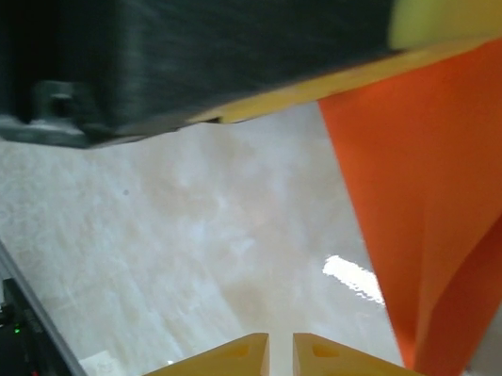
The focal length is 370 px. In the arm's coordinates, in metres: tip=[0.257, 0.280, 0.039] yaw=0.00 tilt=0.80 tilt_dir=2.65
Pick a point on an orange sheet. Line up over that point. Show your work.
Orange sheet: pixel (459, 150)
Spot straight below the gripper: (349, 314)
Error right in the picture ≈ 0.031 m
Error up in the picture ≈ 0.050 m
Picture right, in the arm's axes = (cos(yaw), sin(yaw)) = (cos(0.00), sin(0.00)) = (1.000, 0.000)
Picture up, in the arm's axes = (-sin(yaw), cos(yaw)) = (0.000, 1.000)
Move = error right · picture right + error up · picture up = 0.031 · (1.000, 0.000) + 0.050 · (0.000, 1.000) = (0.031, 0.050) m
Target = tip + move = (0.257, 0.280) + (0.031, 0.050) = (0.288, 0.330) m
Distance to move = √(0.031² + 0.050²) = 0.059 m
Lined up before the move (within 0.02 m)? 0.059 ≥ 0.02, so no
